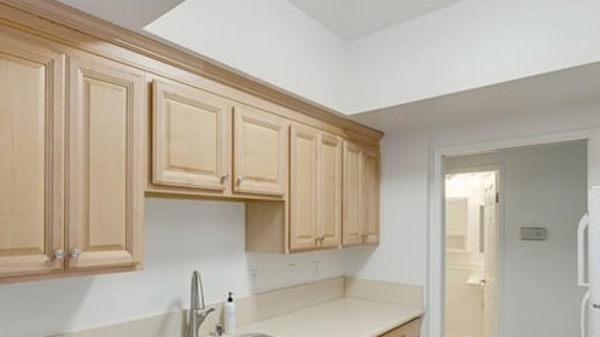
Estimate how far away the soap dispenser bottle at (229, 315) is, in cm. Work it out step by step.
Edges: (229, 291), (229, 334)
True span: about 23.5 cm
Span in pixels = 334 - 291 = 43 px
Focal length: about 390 px
Depth = focal length * true span / span in pixels = 390 * 23.5 / 43 = 213.1 cm
